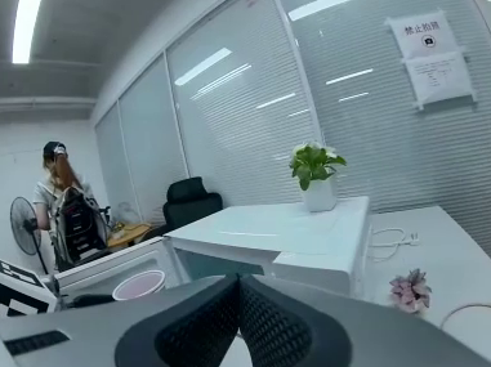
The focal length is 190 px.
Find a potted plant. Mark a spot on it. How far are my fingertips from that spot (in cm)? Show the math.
Where the fingertips would meet: pixel (224, 265), depth: about 10.7 cm
Potted plant: pixel (313, 162), depth: about 36.3 cm
Forward = object depth - fingertip depth = 36.3 - 10.7 = 25.6 cm
Right of the fingertips: about 15.7 cm
Down from the fingertips: about -7.5 cm
Straight-line distance = sqrt(forward^2 + right^2 + down^2) = sqrt(25.6^2 + 15.7^2 + (-7.5)^2) = 31.0 cm
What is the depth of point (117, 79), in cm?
220.2
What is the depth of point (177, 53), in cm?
158.2
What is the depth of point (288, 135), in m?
1.17
